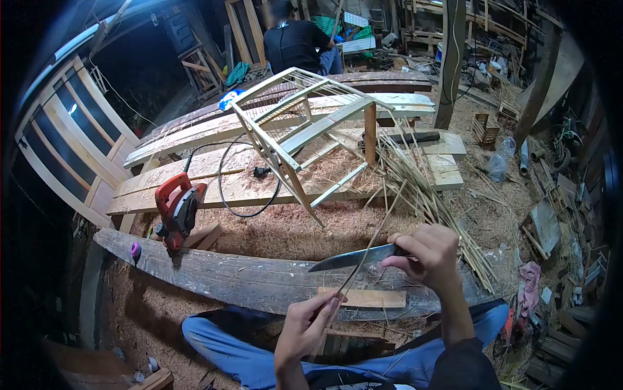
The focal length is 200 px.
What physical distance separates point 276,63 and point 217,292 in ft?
4.675

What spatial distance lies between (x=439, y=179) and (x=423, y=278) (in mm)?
353

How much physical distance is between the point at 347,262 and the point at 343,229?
2.204 ft

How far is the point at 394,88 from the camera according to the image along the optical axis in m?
0.859

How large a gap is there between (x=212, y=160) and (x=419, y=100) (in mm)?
853

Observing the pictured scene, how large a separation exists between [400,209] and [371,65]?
177.7cm

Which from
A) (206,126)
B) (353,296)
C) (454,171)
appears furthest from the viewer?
(206,126)

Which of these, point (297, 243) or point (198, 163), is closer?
point (198, 163)

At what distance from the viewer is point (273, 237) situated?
0.904 metres

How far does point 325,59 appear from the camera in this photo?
1268 millimetres

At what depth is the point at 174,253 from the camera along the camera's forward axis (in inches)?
19.52

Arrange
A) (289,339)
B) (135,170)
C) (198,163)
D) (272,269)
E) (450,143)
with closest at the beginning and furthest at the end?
(289,339) < (272,269) < (450,143) < (198,163) < (135,170)

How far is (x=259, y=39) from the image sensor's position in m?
2.019

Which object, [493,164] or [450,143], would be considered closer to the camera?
[450,143]

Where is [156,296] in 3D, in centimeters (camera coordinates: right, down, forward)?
(-114.3, 72.1, 98.6)

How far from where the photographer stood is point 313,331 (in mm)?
235

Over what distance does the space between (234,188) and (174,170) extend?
40.8cm

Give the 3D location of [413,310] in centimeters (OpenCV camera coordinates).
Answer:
(20.7, 23.1, 32.5)

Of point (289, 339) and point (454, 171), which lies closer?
point (289, 339)

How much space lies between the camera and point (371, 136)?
0.427 m

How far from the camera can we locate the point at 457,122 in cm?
126.3

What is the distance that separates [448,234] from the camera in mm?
232

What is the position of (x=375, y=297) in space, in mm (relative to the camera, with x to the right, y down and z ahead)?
(127, 200, 350)
